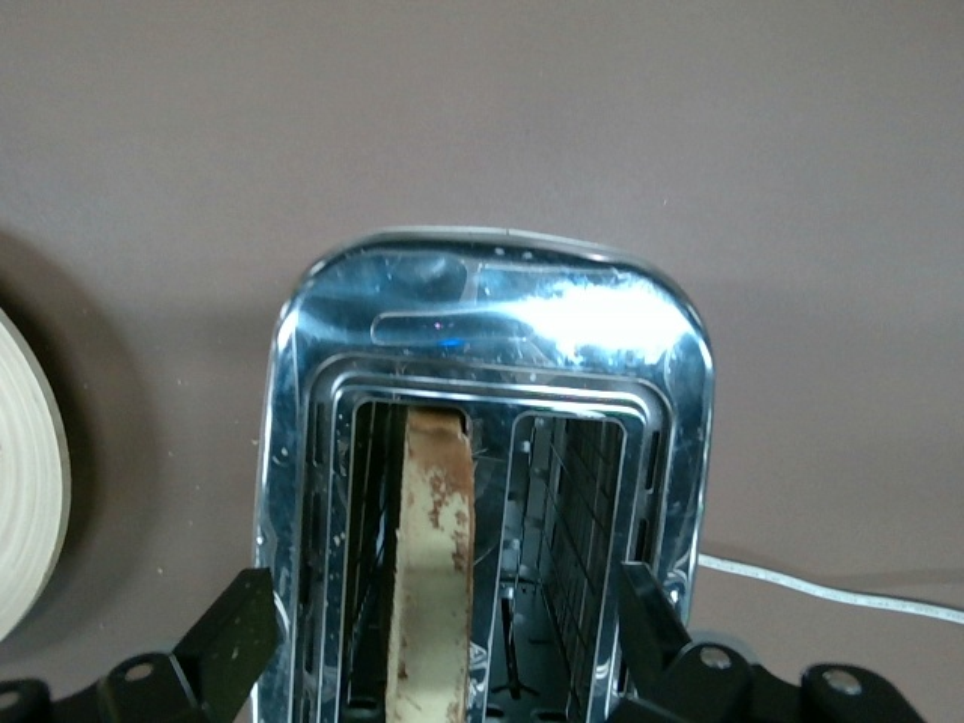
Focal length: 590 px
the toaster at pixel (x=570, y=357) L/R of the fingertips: Right
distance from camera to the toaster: 185 millimeters
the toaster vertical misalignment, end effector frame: Up 59 millimeters
